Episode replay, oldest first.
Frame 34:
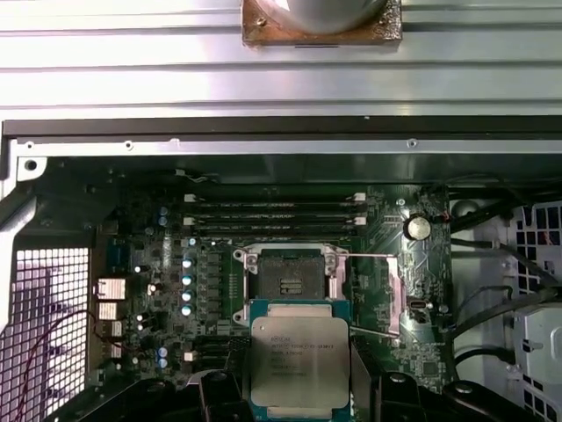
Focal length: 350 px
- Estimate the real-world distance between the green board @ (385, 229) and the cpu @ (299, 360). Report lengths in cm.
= 19.0
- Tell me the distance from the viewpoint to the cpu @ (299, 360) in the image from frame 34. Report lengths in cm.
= 15.0
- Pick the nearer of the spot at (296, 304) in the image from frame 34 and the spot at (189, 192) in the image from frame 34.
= spot at (296, 304) in the image from frame 34
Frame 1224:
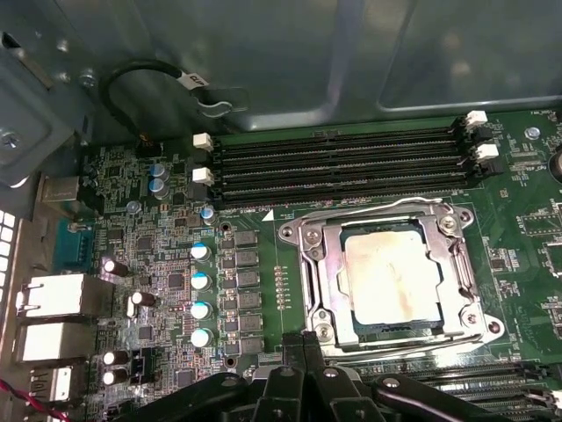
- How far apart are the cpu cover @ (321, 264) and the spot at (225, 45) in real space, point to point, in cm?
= 10.9
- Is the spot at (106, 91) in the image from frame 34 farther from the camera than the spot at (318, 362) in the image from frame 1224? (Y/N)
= Y
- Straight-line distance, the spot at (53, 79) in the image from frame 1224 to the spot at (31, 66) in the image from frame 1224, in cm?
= 1.3
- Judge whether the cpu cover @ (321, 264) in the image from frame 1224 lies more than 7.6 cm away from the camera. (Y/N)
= Y
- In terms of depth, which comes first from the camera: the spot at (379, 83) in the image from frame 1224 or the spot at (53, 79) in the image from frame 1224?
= spot at (53, 79) in the image from frame 1224
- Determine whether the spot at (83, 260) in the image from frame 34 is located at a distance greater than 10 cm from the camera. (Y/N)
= Y
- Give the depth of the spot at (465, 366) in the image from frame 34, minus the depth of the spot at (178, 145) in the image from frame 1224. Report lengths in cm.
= 11.3
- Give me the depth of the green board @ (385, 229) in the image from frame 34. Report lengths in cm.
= 31.2
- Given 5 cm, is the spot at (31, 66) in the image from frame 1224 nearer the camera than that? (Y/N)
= N
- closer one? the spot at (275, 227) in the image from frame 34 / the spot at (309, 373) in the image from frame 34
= spot at (309, 373) in the image from frame 34
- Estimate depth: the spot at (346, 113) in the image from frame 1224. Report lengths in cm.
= 19.6
